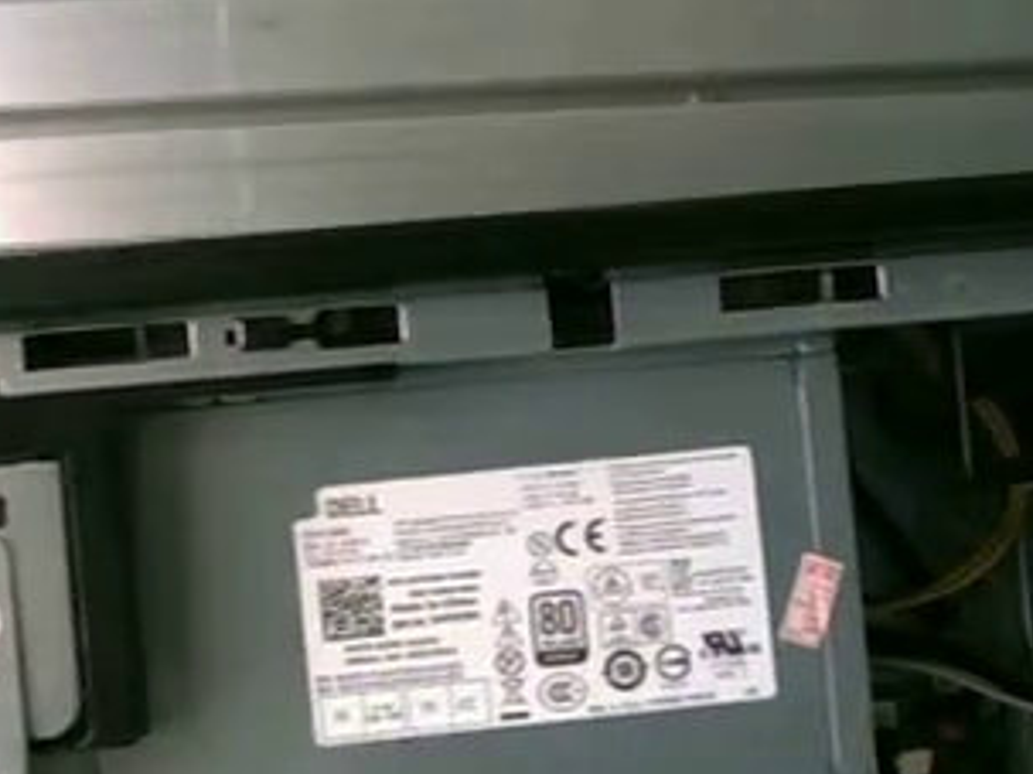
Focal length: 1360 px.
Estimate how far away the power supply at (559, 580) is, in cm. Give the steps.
Physical size ≈ 12.7 cm
Edge pixels: (87, 625), (850, 553)
Apparent size = √((850 − 87)² + (625 − 553)²) = 766 px
Distance = focal length × physical size ÷ apparent size = 1360 × 12.7 ÷ 766 = 22.5 cm
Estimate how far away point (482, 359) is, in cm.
21.8
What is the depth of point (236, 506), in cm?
22.5
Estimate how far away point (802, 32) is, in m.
0.387
